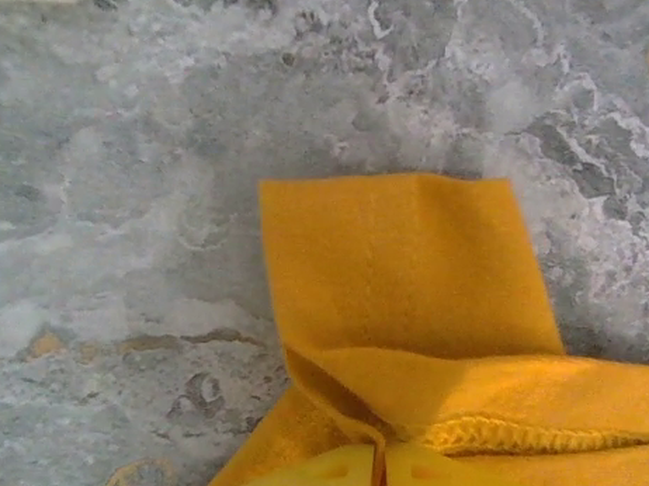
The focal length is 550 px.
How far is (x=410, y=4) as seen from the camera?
0.080 metres

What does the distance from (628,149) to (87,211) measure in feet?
0.279

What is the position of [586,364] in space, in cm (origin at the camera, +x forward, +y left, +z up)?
(8.6, -4.3, -2.0)

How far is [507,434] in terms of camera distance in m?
0.088

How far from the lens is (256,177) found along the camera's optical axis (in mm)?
84

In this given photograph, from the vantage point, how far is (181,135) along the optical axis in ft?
0.270

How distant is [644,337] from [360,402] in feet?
0.174

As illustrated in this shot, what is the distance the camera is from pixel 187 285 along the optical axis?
87mm

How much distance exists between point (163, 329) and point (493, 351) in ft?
0.172

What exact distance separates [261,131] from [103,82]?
0.023 metres

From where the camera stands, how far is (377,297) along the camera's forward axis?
0.083 metres

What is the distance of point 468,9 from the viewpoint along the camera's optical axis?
0.081 m

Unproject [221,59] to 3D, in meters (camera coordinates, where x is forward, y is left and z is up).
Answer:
(0.081, 0.014, 0.026)

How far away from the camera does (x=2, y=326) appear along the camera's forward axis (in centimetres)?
8.6

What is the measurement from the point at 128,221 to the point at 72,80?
21mm

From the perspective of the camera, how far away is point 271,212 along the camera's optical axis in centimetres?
8.4

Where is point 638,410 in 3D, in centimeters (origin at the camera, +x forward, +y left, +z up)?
(9.0, -5.4, -2.9)
